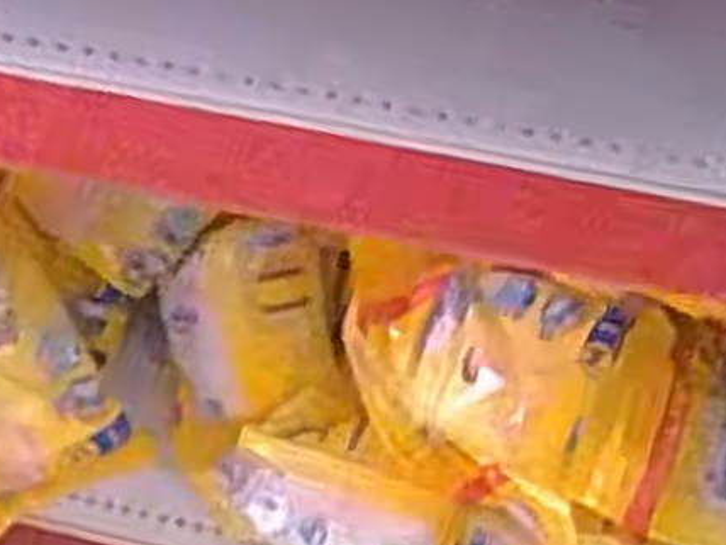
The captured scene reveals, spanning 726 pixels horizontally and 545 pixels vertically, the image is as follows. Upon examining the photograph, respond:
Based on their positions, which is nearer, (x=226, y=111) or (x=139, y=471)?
(x=226, y=111)

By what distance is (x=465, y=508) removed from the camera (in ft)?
2.715

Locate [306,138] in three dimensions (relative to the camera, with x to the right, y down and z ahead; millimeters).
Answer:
(-25, -59, 600)

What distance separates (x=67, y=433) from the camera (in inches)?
35.22

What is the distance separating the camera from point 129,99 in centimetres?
61.4

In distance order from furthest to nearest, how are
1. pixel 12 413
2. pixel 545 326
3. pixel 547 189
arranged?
pixel 12 413
pixel 545 326
pixel 547 189

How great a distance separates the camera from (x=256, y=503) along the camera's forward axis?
86.8cm

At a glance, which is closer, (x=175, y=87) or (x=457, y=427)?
(x=175, y=87)

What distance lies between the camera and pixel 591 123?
57.9cm

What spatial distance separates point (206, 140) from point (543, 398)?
286 millimetres

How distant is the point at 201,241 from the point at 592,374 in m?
0.277

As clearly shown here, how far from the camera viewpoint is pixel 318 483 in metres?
0.860

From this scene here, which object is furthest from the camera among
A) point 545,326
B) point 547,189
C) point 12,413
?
point 12,413

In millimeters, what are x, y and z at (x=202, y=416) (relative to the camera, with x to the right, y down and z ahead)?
(-110, 99, 937)

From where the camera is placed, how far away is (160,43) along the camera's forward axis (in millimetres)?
611

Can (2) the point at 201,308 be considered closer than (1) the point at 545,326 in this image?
No

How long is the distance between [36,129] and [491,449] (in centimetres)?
34.3

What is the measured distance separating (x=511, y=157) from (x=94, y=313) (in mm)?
423

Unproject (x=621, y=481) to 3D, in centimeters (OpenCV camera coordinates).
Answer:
(14.8, 11.9, 77.6)

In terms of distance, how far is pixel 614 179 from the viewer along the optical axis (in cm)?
58.3

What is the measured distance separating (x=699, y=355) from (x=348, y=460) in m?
0.229

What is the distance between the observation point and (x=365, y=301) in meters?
0.859

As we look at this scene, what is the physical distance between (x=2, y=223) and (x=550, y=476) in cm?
39.7
